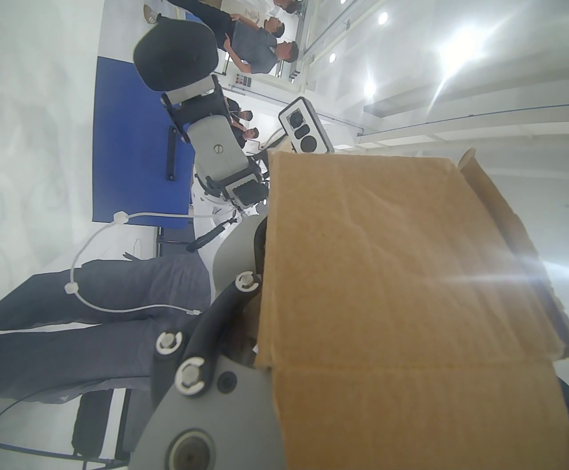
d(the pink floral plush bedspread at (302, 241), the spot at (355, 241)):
not in frame
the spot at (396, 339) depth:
0.06 m
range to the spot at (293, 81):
6.16 m
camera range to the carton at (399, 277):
0.07 m
